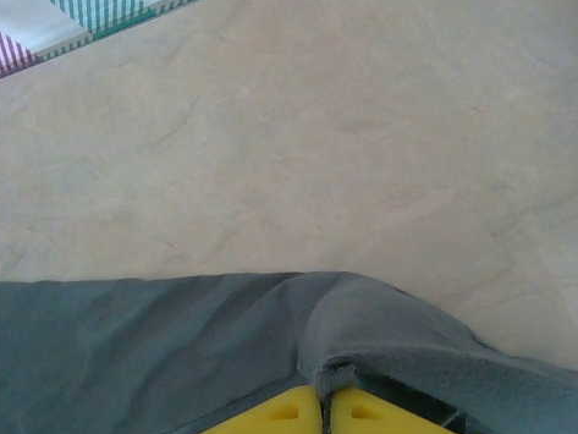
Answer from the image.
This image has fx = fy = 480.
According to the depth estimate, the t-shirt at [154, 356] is 38 cm from the camera.
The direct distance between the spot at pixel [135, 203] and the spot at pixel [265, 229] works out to 15 cm.
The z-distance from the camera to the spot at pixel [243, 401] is 34 cm.
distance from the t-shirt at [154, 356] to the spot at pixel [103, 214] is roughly 16 cm
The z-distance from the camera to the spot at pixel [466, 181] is 33 cm.
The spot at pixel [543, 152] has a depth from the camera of 31 cm.
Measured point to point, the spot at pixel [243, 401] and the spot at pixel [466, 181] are 22 cm apart.
